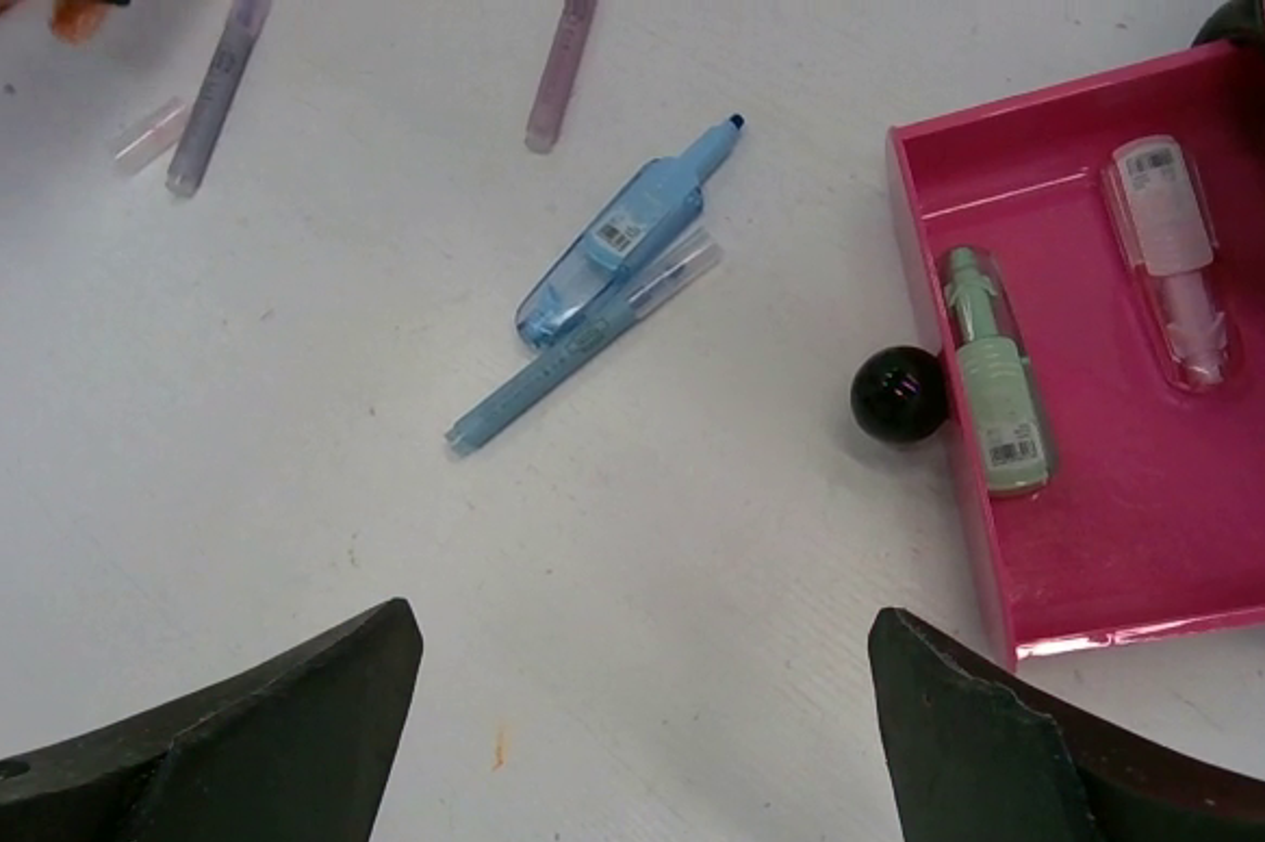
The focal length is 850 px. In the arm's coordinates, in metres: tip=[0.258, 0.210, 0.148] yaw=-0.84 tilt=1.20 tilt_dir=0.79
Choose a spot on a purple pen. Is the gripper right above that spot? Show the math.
Purple pen: pixel (543, 135)
Where the gripper would land: (726, 705)
Offset right in the picture ≈ -0.067 m
Offset up in the picture ≈ 0.220 m
Picture right, in the arm's axes = (cos(yaw), sin(yaw)) = (cos(-0.84), sin(-0.84)) = (0.667, -0.745)
Picture up, in the arm's axes = (-sin(yaw), cos(yaw)) = (0.745, 0.667)
Move = offset right × picture right + offset up × picture up = -0.067 × (0.667, -0.745) + 0.220 × (0.745, 0.667) = (0.119, 0.197) m
New position = tip + move = (0.258, 0.210) + (0.119, 0.197) = (0.377, 0.407) m
Length of the move = √(0.119² + 0.197²) = 0.230 m
Lined up (within 0.02 m)? 0.230 ≥ 0.02, so no
